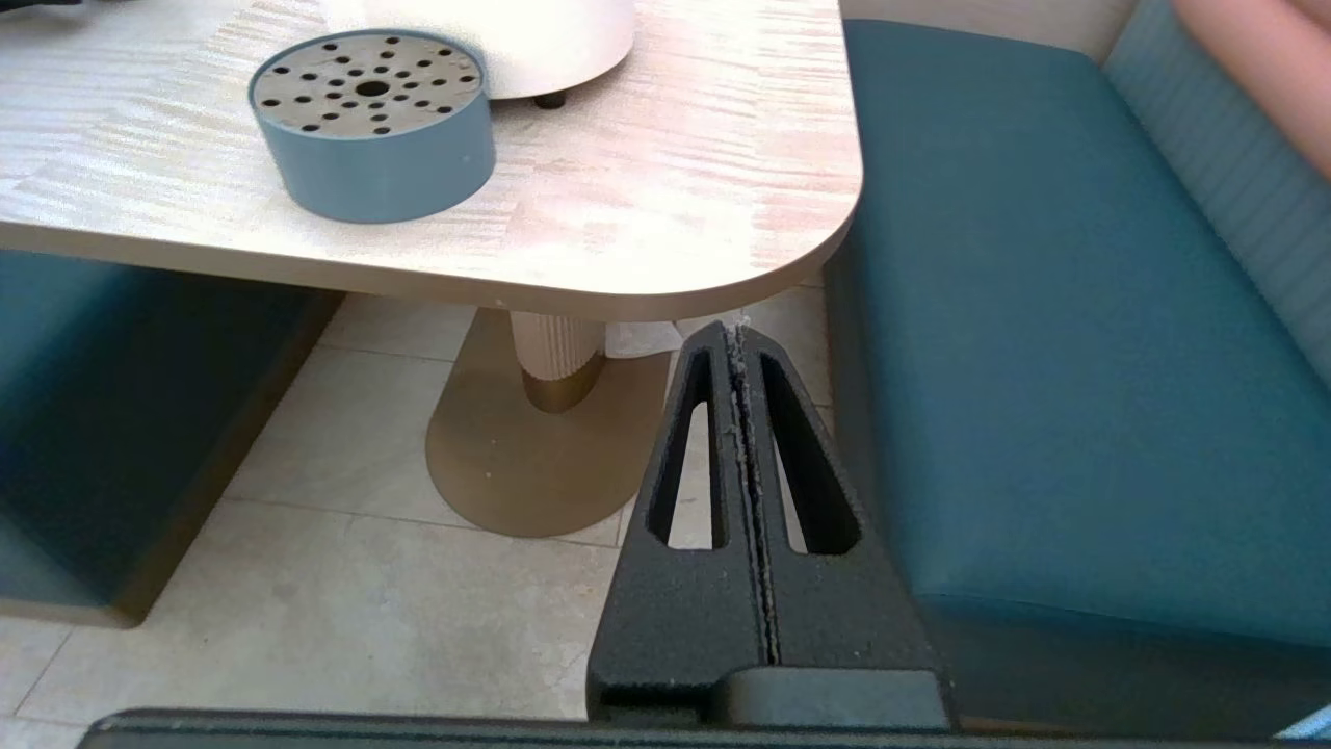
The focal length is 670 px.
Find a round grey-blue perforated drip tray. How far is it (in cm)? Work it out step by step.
Position in the image: (367, 100)
Edge pixels: (267, 141), (488, 110)
Apparent span = sqrt((488 - 267)^2 + (141 - 110)^2) = 223 px
Real span ≈ 11.1 cm
Depth = focal length * real span / apparent span = 670 * 11.1 / 223 = 33.3 cm
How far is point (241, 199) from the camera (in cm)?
36.4
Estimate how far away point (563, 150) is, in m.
0.415
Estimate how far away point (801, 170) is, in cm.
41.7
